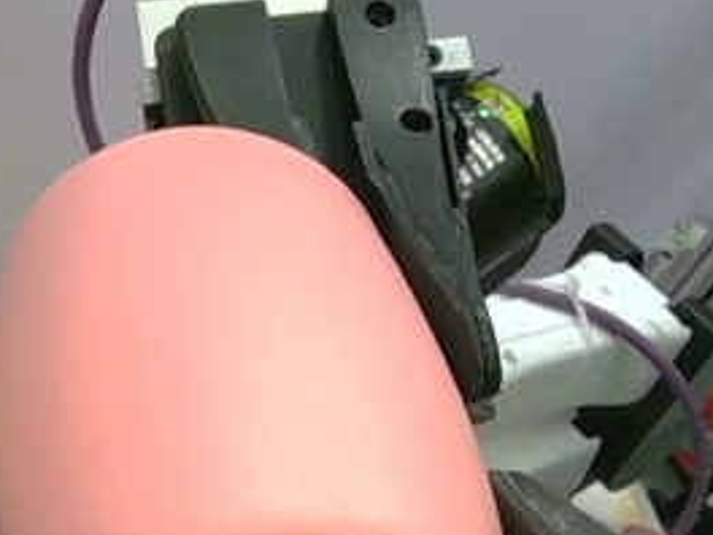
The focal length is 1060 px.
Operator: Which would the camera see as farther away: the point at (12,6) or the point at (206,298)?
Robot: the point at (12,6)
Operator: Which would the camera see as farther away: the point at (595,166) or the point at (185,525)?
Robot: the point at (595,166)
Operator: Which would the camera see as farther away: the point at (1,485) or the point at (260,152)?
Robot: the point at (260,152)
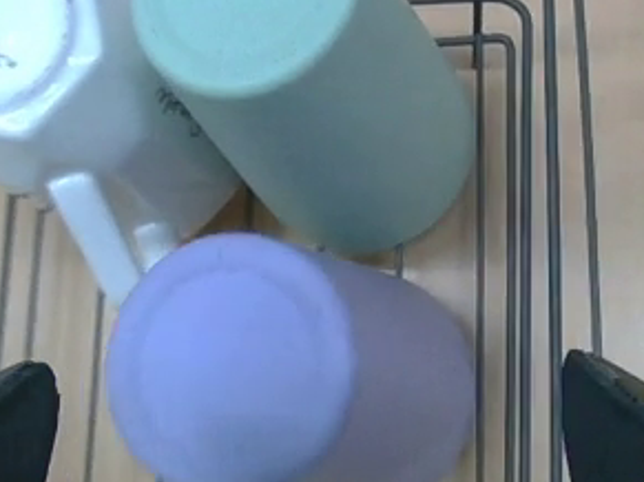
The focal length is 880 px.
Operator: Which would the camera see as farther away: the point at (224,275) or the point at (483,467)?
Robot: the point at (483,467)
Operator: Which would the camera see as farther away: the point at (96,40) or the point at (304,312)?
Robot: the point at (96,40)
